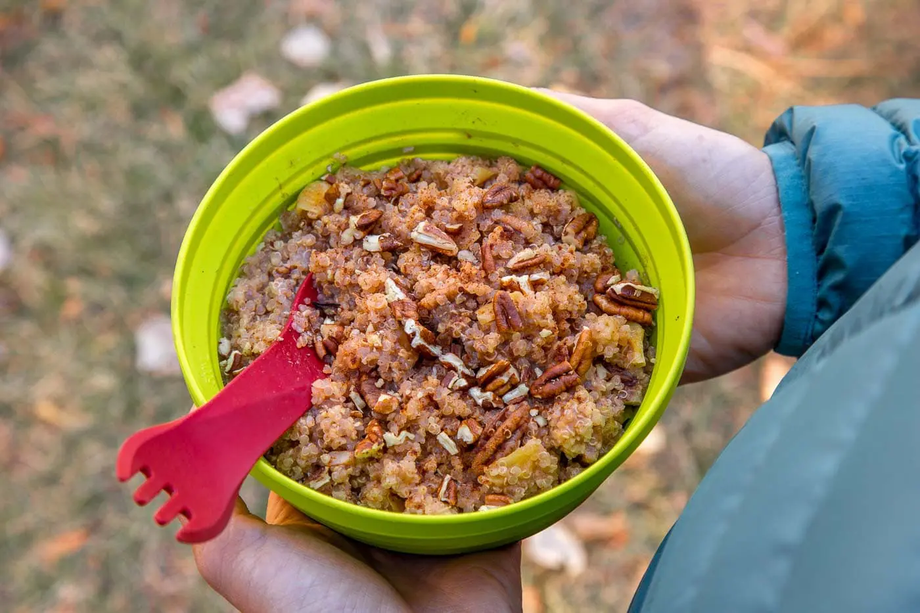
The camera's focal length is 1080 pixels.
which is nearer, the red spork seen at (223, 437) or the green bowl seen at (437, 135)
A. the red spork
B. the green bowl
A
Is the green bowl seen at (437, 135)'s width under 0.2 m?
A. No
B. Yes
B
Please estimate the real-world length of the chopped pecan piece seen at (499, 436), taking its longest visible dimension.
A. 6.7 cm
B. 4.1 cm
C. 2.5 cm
C
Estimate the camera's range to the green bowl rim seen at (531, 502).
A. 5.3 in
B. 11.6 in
B
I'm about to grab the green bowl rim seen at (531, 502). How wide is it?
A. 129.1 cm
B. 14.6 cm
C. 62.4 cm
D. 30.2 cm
B
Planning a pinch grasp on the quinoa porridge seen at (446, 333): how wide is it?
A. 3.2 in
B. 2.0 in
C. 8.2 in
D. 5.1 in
D
